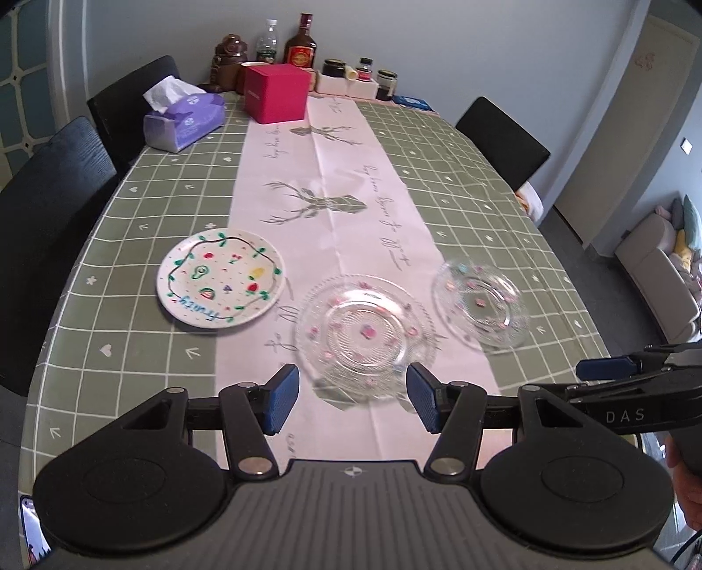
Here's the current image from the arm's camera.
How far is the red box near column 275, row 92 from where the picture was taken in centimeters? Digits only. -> 60
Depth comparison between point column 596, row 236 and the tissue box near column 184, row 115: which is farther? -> point column 596, row 236
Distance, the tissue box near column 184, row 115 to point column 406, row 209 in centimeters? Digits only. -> 44
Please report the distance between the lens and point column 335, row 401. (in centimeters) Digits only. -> 29
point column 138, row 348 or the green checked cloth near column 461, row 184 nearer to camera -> point column 138, row 348
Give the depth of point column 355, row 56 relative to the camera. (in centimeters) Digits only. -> 86
